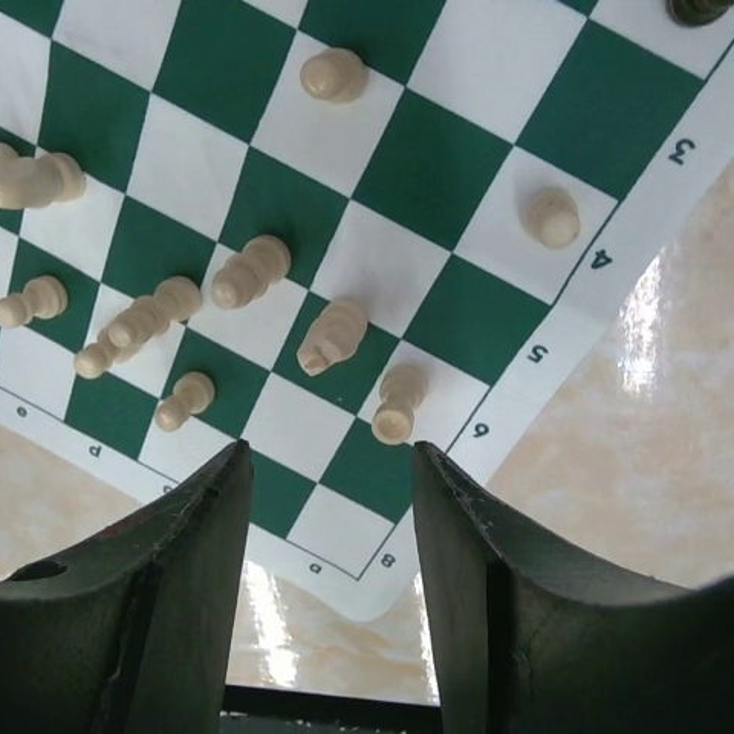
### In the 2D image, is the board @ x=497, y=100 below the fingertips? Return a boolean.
False

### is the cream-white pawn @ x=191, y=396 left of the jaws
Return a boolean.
True

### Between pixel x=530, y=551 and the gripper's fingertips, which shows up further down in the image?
Pixel x=530, y=551

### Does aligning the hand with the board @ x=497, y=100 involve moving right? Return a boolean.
True

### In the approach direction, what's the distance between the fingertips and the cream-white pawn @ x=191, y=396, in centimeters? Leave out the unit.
6.1

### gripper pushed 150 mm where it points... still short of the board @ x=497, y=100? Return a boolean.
False

